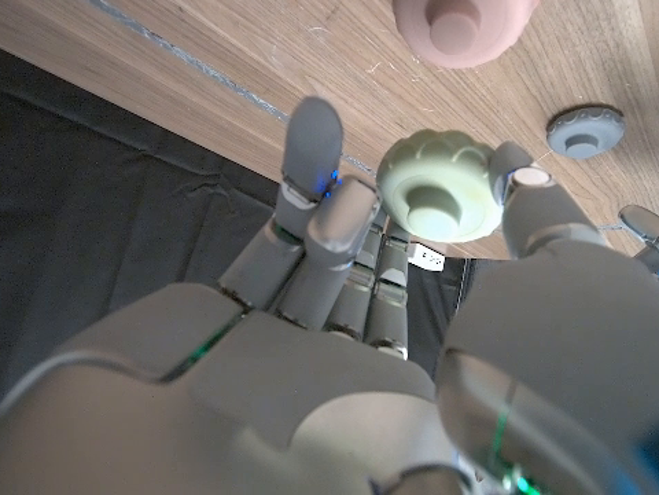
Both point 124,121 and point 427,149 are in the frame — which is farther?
point 124,121

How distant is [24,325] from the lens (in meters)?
0.494

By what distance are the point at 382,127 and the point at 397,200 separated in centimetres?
27.0

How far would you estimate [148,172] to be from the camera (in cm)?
58.2

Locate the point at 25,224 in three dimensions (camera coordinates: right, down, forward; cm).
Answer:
(-42.8, -2.8, 50.3)

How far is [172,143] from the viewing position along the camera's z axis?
1.965 feet

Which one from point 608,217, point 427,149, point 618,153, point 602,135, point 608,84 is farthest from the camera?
point 608,217

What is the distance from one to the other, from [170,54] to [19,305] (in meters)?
0.396

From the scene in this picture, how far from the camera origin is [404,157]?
0.127 metres

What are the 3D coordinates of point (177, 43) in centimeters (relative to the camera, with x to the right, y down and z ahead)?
(-15.5, -19.7, 35.3)

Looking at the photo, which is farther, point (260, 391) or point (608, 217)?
point (608, 217)

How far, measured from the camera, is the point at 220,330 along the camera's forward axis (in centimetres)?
7.1

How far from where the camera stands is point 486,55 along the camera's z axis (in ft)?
0.582

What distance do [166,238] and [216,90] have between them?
0.937ft

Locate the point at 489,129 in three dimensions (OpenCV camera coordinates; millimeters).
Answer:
(176, -118, 318)

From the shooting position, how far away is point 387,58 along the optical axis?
27.6 centimetres

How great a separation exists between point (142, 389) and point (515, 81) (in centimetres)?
31.5

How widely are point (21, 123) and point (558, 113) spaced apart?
69.0 cm

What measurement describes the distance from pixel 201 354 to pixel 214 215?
60.5cm

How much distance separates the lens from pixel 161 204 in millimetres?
590

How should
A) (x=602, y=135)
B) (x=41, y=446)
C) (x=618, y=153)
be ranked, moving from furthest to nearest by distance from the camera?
1. (x=618, y=153)
2. (x=602, y=135)
3. (x=41, y=446)

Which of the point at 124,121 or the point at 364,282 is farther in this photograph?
the point at 124,121

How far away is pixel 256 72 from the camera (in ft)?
1.172
